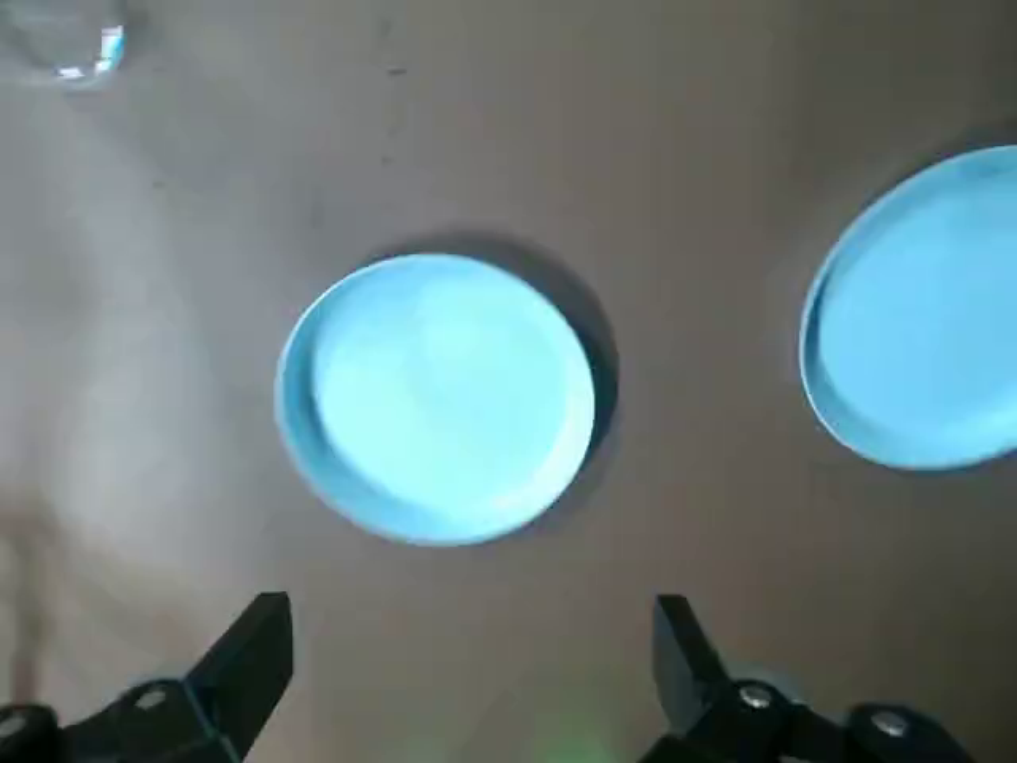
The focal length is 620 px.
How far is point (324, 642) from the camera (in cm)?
45.5
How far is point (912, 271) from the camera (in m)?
0.339
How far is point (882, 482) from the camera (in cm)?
39.7
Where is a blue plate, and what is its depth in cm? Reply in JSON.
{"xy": [436, 382], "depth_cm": 37.0}
